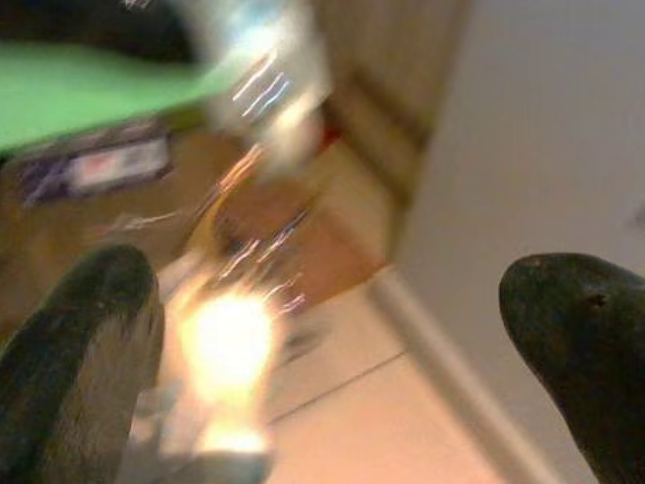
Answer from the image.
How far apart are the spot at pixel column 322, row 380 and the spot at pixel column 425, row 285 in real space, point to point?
around 21.8 cm
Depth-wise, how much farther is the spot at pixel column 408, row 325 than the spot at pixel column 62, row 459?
around 84.3 cm
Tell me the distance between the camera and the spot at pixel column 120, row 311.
around 7.9 cm
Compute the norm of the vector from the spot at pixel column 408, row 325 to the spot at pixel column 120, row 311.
around 85.0 cm
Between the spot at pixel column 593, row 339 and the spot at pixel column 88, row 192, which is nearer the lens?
the spot at pixel column 593, row 339
